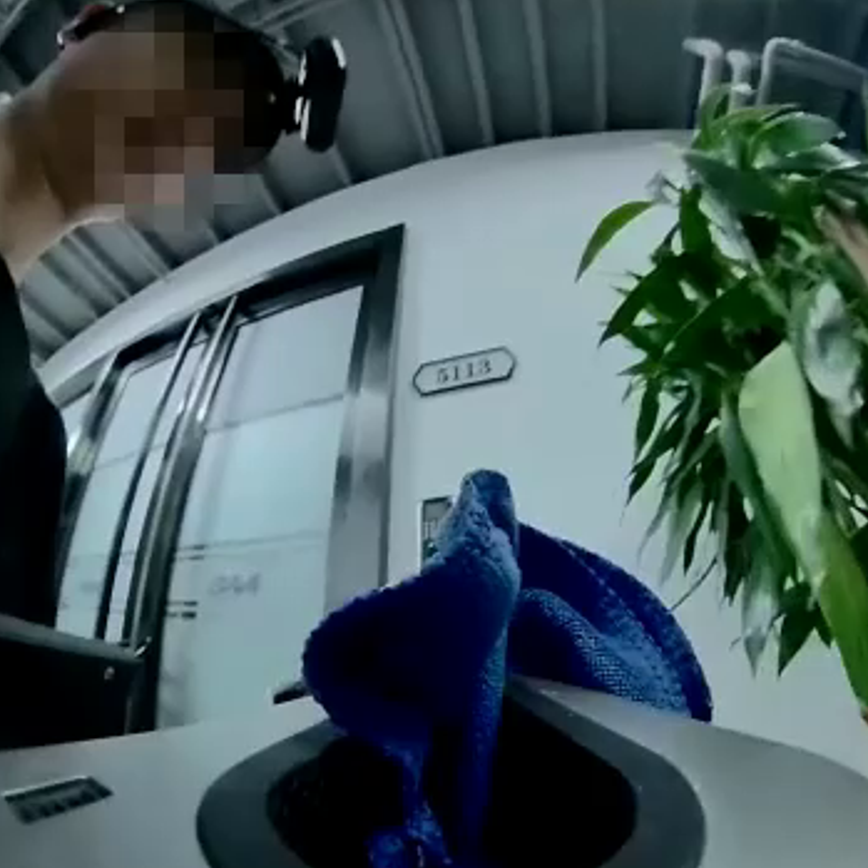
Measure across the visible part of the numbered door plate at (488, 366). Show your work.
True size ≈ 26.4 cm
Opposite edges: (413, 381), (513, 361)
Size in the image = √((513 - 413)² + (381 - 361)²) = 102 px
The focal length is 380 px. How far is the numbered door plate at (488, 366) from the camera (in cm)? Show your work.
Distance = focal length × true size / size in the image = 380 × 26.4 / 102 = 98.4 cm
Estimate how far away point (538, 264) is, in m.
1.048
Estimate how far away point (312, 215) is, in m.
1.654
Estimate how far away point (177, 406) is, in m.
1.276
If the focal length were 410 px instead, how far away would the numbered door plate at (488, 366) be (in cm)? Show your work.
Distance = focal length × true size / size in the image = 410 × 26.4 / 102 = 106.1 cm
